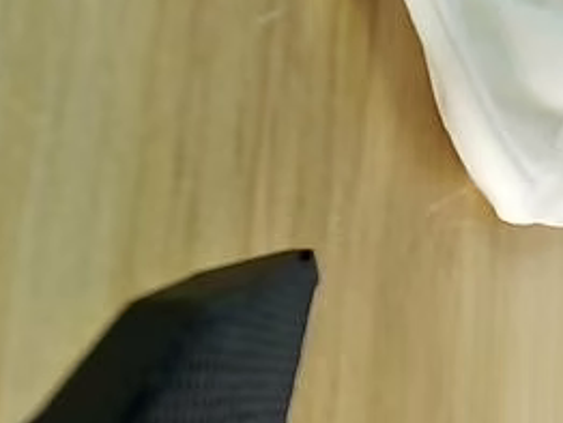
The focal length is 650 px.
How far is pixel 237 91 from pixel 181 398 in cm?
7.8

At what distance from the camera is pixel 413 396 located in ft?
0.521

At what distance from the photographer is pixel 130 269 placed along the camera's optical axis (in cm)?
12.0

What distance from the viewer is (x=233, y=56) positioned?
0.132 m

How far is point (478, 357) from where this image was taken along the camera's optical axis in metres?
0.173

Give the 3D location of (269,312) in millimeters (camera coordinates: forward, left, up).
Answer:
(82, 1, -12)

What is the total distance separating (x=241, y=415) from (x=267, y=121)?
0.234ft

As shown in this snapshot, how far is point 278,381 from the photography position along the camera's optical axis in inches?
3.49

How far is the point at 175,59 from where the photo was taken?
0.127 m

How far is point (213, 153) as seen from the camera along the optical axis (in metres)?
0.129

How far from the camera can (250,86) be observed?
5.28 inches

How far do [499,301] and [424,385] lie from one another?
0.037 metres

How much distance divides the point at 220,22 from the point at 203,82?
0.041 ft

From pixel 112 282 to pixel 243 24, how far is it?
5.5 cm

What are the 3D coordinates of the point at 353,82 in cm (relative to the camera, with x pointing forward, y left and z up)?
(14.8, -1.6, 2.9)

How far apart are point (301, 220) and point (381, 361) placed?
0.041 m

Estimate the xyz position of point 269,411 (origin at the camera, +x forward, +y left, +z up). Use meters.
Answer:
(0.085, 0.001, -0.025)

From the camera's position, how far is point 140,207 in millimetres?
122
